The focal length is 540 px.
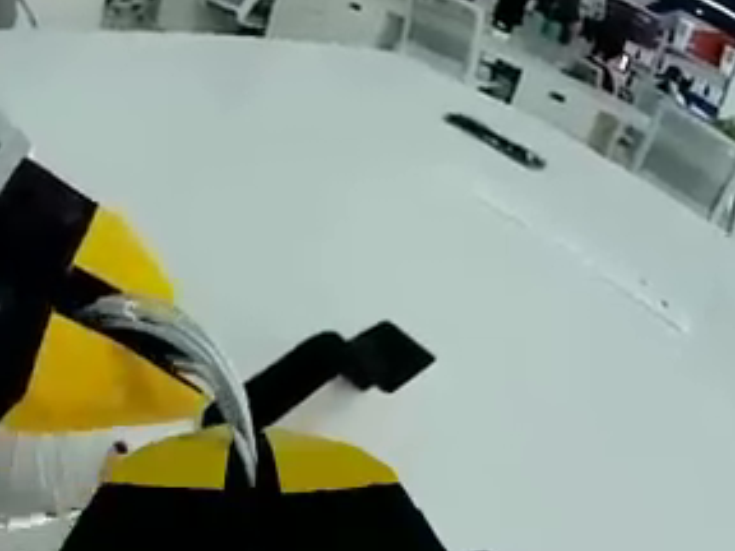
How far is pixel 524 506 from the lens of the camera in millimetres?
223

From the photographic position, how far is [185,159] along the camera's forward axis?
0.37m

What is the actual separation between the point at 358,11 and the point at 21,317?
2.83m

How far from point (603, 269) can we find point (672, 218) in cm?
48.3

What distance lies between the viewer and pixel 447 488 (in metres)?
0.22

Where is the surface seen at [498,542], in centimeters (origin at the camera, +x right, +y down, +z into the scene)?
(5.9, 11.1, 20.2)

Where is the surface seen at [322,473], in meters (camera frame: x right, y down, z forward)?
(-0.007, 0.038, 0.098)

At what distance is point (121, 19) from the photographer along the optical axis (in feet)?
10.87

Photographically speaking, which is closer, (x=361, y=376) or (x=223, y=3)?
(x=361, y=376)

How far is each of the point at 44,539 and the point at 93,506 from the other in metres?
0.08

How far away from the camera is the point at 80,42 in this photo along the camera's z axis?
0.52 meters

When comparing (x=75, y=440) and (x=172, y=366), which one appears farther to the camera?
(x=75, y=440)

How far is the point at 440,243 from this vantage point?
407mm

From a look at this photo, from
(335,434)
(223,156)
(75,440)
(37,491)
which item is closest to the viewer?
(37,491)

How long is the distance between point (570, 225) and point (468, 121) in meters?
0.30

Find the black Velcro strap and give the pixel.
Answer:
(350, 355)

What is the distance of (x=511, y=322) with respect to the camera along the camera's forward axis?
0.35 m

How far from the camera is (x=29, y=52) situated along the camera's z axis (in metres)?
0.44
